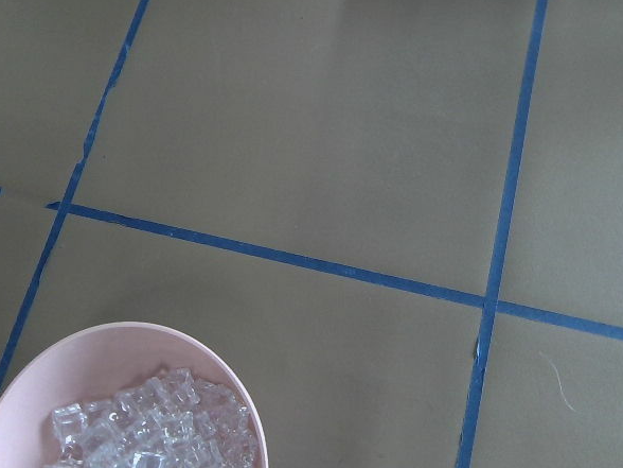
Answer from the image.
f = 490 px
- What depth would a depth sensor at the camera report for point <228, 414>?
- Approximately 38 cm.
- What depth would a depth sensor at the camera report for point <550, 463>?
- Approximately 38 cm.
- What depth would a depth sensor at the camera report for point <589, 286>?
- Approximately 41 cm.
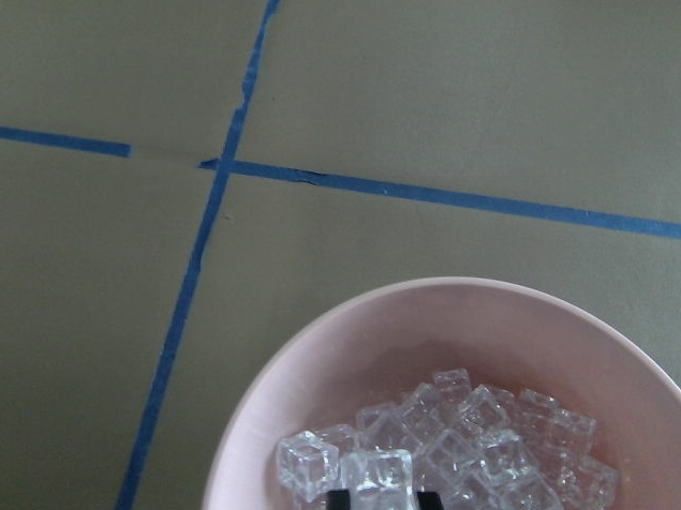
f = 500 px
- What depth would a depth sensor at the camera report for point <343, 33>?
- Approximately 37 cm.
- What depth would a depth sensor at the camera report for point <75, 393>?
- Approximately 31 cm.
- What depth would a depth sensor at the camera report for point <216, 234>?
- Approximately 33 cm.
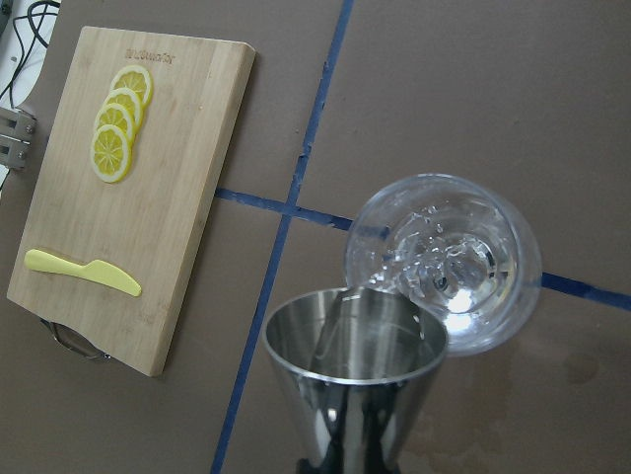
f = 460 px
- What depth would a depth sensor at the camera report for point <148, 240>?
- Approximately 45 cm.
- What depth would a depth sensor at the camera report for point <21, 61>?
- Approximately 76 cm.
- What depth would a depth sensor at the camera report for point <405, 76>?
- Approximately 38 cm.
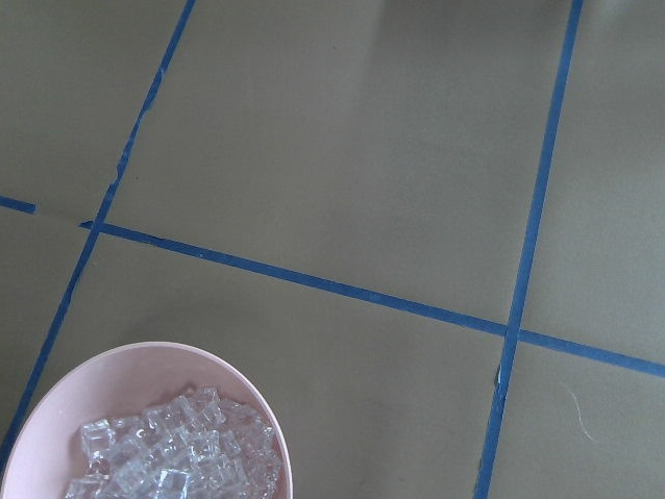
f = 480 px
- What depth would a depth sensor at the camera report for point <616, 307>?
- Approximately 41 cm.
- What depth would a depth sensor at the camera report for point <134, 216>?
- Approximately 47 cm.
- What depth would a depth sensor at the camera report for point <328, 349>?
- Approximately 42 cm.
